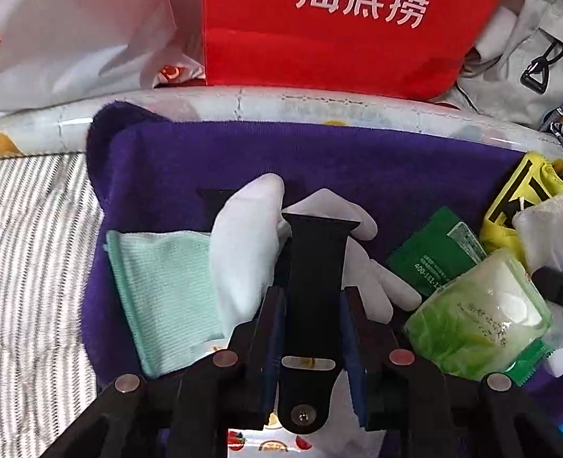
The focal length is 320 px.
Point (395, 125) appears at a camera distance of 19.7 cm.
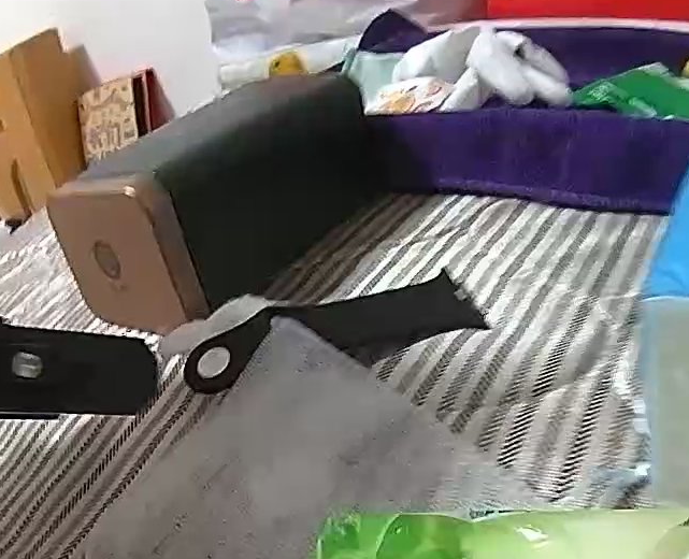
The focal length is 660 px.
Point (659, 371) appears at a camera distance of 10.5 cm.
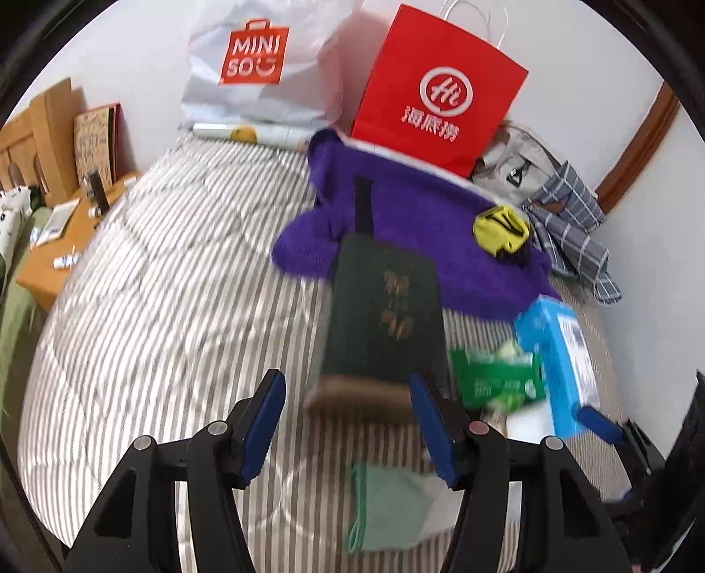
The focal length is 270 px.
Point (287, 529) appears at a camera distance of 13.0 cm.
